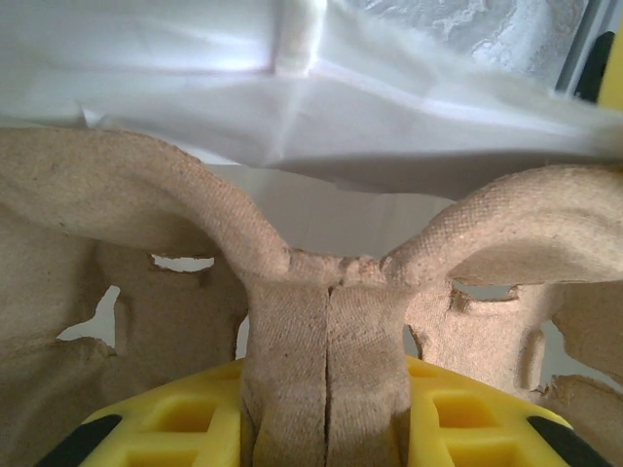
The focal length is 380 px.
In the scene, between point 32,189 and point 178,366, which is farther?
point 178,366

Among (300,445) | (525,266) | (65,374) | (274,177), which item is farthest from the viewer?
(274,177)

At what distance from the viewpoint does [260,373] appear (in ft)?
0.21

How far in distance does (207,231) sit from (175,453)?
0.113ft

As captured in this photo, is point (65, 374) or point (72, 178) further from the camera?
point (65, 374)

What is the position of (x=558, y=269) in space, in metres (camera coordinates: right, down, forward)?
(0.050, 0.007, 0.079)

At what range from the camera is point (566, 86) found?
385 mm

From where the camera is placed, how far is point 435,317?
0.333ft

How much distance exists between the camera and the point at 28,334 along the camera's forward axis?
9.7 centimetres

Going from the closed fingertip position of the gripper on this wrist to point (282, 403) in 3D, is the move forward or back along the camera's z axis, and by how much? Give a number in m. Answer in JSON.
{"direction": "back", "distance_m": 0.032}

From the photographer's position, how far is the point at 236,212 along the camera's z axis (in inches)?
2.42

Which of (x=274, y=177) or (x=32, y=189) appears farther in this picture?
(x=274, y=177)

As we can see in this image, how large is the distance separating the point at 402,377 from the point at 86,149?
6.6cm

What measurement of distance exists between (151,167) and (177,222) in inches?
0.88

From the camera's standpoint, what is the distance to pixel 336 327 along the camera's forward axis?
0.209ft

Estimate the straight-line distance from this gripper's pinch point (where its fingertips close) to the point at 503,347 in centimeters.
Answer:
5.5

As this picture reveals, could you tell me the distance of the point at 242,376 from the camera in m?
0.07

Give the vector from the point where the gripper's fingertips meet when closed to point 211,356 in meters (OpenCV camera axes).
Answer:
(-0.029, -0.002, 0.009)

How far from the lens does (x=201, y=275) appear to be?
100mm

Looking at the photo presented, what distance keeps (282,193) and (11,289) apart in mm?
247

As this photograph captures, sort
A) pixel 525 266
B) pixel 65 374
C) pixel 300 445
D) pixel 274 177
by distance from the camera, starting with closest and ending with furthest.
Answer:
pixel 300 445, pixel 525 266, pixel 65 374, pixel 274 177

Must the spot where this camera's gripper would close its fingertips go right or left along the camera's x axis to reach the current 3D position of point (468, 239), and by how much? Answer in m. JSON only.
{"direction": "right", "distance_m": 0.022}

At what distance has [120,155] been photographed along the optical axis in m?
0.06

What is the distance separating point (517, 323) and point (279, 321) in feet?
0.26

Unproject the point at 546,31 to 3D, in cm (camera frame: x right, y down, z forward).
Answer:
(24.2, -21.3, 39.7)

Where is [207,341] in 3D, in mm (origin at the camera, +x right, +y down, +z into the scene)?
(-29, 29, 102)

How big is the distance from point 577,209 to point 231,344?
0.274ft
